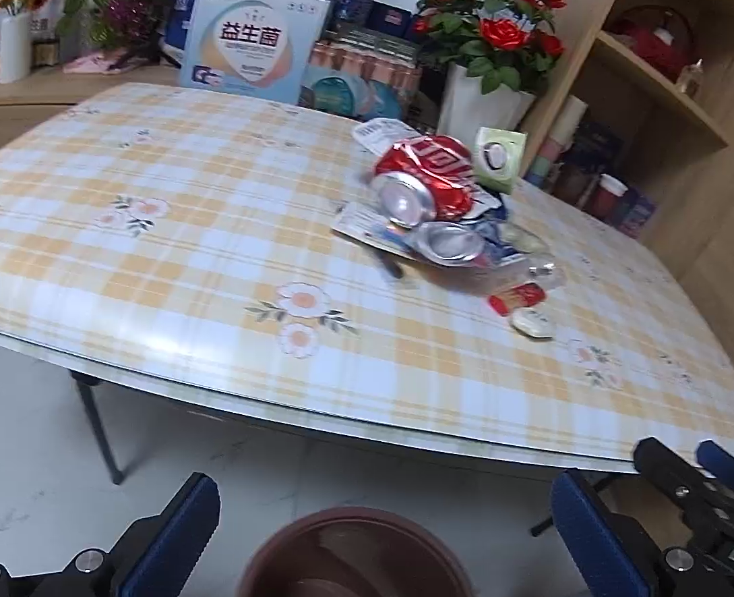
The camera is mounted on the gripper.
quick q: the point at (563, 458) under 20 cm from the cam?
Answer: no
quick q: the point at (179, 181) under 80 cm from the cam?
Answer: yes
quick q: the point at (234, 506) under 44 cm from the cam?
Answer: no
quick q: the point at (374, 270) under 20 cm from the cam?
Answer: no
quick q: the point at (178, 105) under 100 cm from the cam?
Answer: yes
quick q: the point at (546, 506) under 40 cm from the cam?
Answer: no
